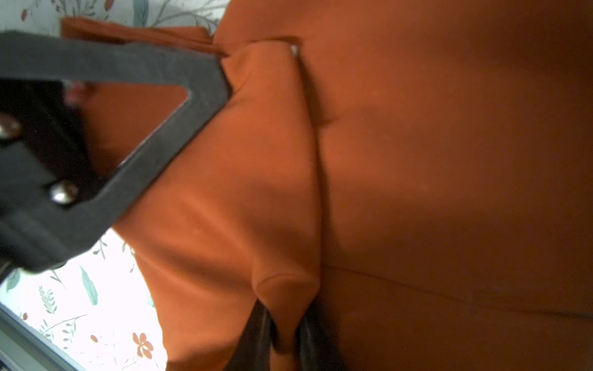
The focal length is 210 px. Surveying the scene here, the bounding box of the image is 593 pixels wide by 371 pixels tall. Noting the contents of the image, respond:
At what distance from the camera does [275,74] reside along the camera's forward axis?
0.078 m

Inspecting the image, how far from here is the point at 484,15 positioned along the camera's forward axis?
0.065m

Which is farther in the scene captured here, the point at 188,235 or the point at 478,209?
the point at 188,235

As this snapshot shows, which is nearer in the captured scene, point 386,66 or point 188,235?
point 386,66

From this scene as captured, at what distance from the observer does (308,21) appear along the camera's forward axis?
0.077 meters

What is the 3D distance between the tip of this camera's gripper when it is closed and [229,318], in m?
0.030

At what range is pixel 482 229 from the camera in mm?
74

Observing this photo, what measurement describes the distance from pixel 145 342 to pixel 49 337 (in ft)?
0.370

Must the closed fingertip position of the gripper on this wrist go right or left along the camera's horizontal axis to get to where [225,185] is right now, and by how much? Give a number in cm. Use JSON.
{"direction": "left", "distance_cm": 2.8}

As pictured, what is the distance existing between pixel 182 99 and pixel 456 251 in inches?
4.60

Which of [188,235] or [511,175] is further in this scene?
[188,235]

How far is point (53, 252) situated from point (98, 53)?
0.220ft

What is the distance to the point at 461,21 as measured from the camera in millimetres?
67

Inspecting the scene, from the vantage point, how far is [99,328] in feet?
0.500

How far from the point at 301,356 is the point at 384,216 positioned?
57 millimetres

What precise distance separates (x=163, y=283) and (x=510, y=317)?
148 mm

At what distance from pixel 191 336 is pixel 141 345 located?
0.069 m

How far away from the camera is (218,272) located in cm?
9.6

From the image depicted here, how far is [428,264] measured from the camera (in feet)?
0.269

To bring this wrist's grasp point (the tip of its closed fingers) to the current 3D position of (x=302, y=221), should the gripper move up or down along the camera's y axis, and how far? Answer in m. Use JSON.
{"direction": "up", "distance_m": 0.036}

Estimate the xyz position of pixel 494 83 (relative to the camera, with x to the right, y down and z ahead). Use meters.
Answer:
(0.066, -0.030, 0.067)

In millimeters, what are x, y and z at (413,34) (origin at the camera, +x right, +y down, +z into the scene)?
(41, -46, 69)

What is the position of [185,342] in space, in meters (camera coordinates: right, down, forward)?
(-0.054, 0.076, 0.107)

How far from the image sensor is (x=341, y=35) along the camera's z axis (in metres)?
0.075

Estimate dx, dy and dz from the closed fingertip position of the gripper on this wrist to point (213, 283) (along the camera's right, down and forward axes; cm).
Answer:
(-3.6, -0.8, 0.1)
